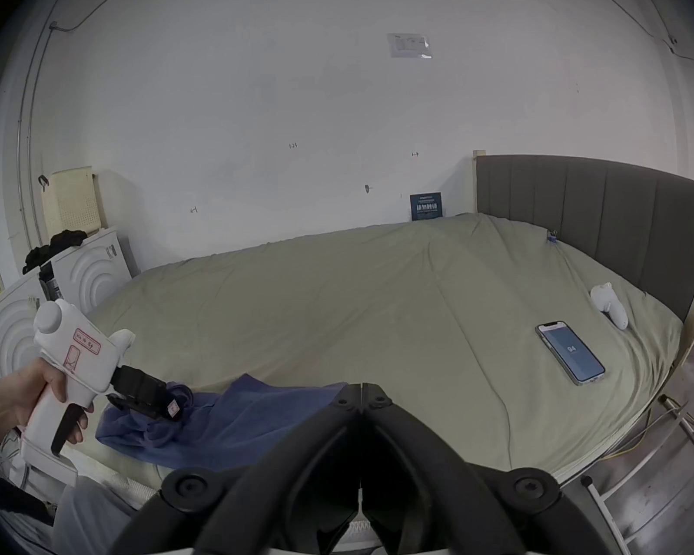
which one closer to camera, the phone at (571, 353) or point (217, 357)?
The phone at (571, 353) is closer.

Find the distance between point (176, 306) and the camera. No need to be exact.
Approximately 66 cm.

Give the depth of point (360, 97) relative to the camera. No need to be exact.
Close to 102 cm.

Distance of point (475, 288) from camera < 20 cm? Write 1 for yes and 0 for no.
0

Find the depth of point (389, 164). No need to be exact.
Approximately 117 cm.

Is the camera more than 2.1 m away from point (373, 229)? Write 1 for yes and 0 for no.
0

